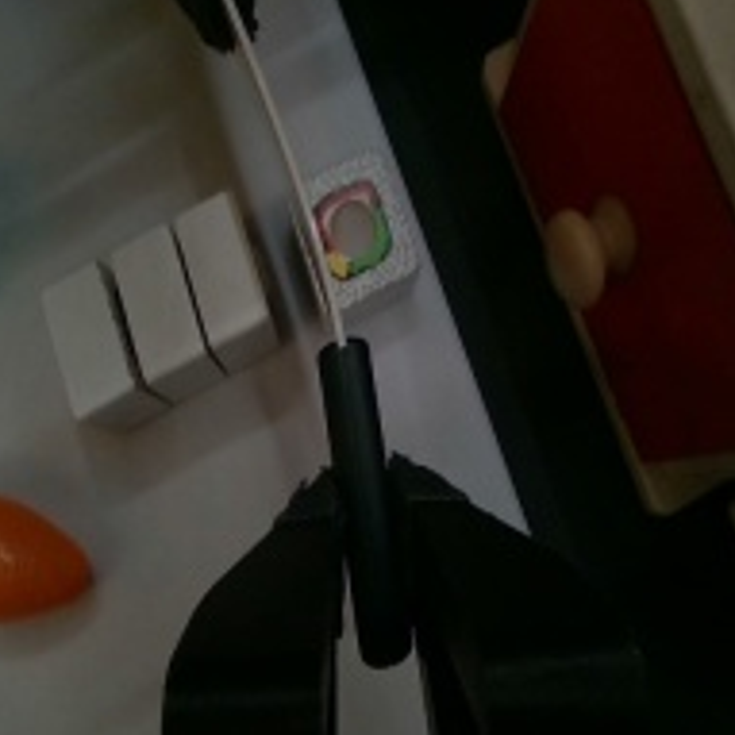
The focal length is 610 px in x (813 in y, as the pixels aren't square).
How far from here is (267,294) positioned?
10.28 inches

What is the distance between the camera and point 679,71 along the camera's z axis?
0.510 feet

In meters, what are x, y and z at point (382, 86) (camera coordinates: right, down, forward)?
(0.007, -0.094, 0.274)

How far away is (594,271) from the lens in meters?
0.188

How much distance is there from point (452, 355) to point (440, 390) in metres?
0.012

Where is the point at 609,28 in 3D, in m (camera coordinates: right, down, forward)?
(0.068, -0.071, 0.174)

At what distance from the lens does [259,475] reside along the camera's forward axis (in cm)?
24.9

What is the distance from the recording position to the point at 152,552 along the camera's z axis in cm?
24.4

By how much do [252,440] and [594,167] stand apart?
15.0cm

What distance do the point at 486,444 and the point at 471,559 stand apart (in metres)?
0.158

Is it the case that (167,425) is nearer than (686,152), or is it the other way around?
(686,152)

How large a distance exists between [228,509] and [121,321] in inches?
2.86

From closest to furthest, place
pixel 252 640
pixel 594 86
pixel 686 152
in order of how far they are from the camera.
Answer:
pixel 252 640
pixel 686 152
pixel 594 86

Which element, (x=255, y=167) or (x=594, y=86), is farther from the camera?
(x=255, y=167)

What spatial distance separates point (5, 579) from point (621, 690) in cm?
21.9

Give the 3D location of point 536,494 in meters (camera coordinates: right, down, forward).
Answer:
(0.069, 0.039, 0.248)

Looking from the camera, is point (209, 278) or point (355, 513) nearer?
point (355, 513)

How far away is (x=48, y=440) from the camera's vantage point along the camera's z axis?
9.88 inches

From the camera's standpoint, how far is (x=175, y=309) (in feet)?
0.684

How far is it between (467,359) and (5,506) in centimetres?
18.9

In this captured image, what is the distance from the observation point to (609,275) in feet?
0.656

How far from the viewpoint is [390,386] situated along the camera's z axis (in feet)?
0.822

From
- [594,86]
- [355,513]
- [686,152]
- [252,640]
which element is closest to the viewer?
[252,640]
